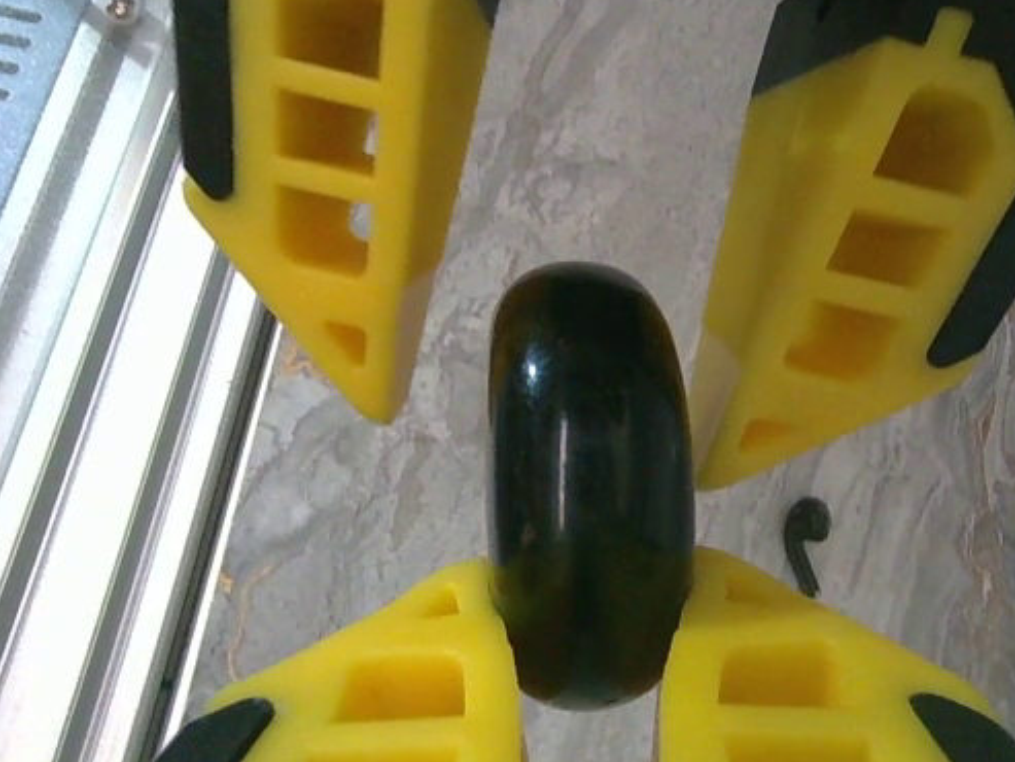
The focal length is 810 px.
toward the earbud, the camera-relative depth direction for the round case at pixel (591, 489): farther
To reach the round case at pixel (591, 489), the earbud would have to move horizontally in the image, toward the left.
